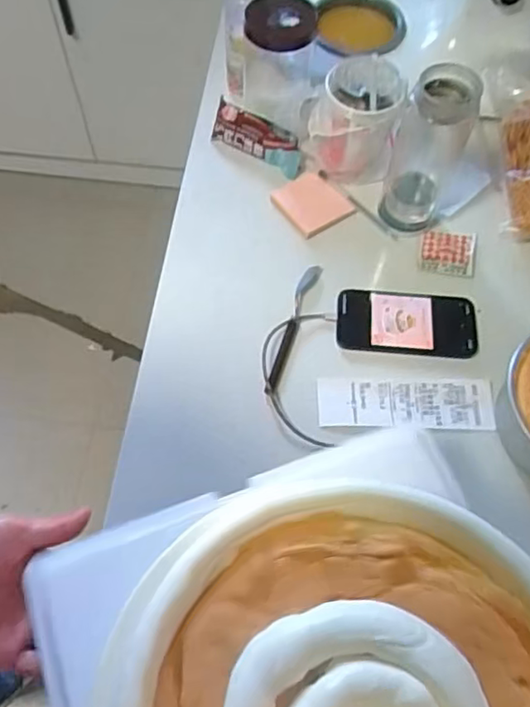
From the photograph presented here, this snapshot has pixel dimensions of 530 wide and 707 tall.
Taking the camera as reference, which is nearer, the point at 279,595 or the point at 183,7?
the point at 279,595

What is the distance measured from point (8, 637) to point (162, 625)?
0.225m

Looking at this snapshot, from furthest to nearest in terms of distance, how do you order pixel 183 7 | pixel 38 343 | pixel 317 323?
pixel 38 343 → pixel 183 7 → pixel 317 323

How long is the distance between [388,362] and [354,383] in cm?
4.6

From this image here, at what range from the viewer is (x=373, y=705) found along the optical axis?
0.234m

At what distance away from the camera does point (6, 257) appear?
1.851 metres

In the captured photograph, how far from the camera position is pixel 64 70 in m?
1.515

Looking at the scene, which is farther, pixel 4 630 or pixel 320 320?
pixel 320 320

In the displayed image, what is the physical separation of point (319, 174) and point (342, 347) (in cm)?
23.4

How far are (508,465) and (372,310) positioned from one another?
21.4 cm

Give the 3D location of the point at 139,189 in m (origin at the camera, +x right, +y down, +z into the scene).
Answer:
(-0.369, -0.482, 1.812)

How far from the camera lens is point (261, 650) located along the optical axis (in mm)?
249

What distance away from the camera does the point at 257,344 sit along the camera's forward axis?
65.4 cm

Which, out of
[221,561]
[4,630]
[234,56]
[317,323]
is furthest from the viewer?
[234,56]

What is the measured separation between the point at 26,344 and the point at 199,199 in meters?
0.976

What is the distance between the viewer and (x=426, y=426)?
2.079ft

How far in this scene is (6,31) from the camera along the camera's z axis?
1436 millimetres

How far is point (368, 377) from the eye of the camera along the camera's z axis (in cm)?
65.3

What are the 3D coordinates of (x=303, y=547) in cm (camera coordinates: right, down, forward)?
(1.8, 8.9, 27.7)

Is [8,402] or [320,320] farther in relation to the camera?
[8,402]

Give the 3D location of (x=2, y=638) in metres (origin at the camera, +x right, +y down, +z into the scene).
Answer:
(-0.184, 0.200, 0.414)

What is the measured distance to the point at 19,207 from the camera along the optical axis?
5.937 feet

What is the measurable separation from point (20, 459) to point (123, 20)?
1.020 metres
